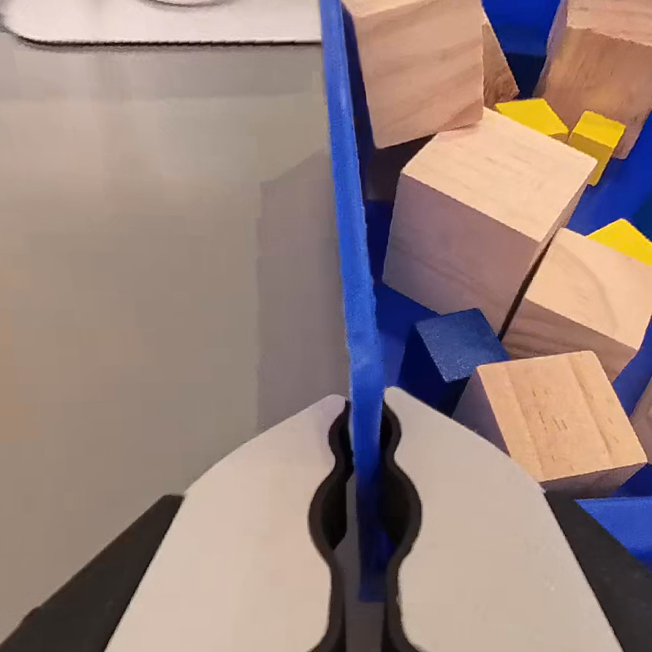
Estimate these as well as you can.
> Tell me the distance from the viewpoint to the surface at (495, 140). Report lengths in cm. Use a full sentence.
In camera coordinates, the surface at (495, 140) has a depth of 21.3 cm.
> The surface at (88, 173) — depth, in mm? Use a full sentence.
The estimated depth of the surface at (88, 173) from the camera is 342 mm.
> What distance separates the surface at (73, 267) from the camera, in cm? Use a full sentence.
The distance from the camera to the surface at (73, 267) is 29.3 cm.
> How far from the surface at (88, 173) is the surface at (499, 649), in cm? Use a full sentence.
A straight line from the surface at (499, 649) to the surface at (88, 173) would be 33.3 cm long.
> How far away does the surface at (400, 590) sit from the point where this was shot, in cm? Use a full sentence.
In this image, the depth of the surface at (400, 590) is roughly 7.1 cm.
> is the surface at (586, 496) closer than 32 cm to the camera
Yes.
